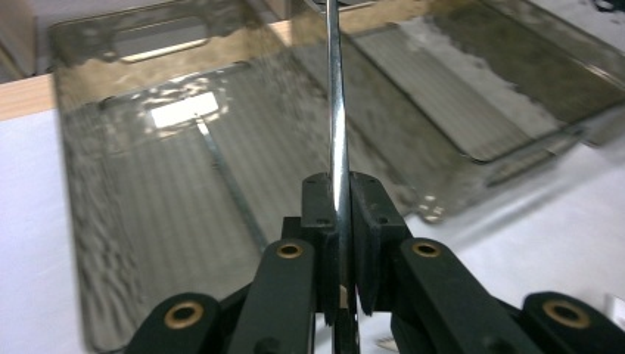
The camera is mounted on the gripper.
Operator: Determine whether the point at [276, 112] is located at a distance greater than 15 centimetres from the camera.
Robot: Yes.
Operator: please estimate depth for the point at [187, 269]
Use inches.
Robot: 8.2 inches.
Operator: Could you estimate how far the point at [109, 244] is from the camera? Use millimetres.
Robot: 177 millimetres.
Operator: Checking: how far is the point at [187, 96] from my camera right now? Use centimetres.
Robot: 31.0 centimetres.
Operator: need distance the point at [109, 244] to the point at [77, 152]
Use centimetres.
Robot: 5.8 centimetres.
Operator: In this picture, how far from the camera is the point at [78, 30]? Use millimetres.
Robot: 256 millimetres.
